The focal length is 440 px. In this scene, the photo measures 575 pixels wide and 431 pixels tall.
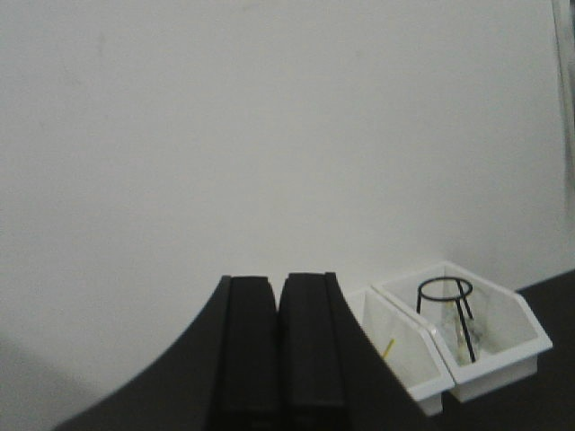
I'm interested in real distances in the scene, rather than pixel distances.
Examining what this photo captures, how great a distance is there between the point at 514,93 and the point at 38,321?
3.016 feet

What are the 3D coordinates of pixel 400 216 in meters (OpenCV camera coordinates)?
(0.229, 0.040, 0.814)

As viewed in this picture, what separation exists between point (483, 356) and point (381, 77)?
1.626 ft

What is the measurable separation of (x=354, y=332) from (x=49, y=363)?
756 mm

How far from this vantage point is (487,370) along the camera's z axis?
23.98 inches

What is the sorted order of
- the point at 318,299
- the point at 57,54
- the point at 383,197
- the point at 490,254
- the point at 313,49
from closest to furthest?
1. the point at 318,299
2. the point at 57,54
3. the point at 313,49
4. the point at 383,197
5. the point at 490,254

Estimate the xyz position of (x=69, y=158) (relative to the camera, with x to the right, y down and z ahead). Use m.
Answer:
(-0.315, -0.056, 0.676)

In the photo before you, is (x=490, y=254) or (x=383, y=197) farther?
(x=490, y=254)

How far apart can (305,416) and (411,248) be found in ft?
2.628

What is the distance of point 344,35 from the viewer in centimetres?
74.7

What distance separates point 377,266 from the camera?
0.818 metres

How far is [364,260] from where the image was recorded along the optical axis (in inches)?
31.87

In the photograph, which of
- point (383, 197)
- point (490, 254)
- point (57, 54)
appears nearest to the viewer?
point (57, 54)

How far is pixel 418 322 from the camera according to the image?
2.162 feet

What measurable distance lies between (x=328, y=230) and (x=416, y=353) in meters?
0.244

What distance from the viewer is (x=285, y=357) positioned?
0.274ft

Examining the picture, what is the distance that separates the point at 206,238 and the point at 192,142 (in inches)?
6.33

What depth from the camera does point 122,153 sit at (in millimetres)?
691

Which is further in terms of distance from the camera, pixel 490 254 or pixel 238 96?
pixel 490 254

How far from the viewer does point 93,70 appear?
672 mm

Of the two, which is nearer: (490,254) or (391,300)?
(391,300)

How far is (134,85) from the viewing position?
2.249 feet

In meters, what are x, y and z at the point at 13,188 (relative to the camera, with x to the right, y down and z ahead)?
(-0.392, -0.010, 0.662)
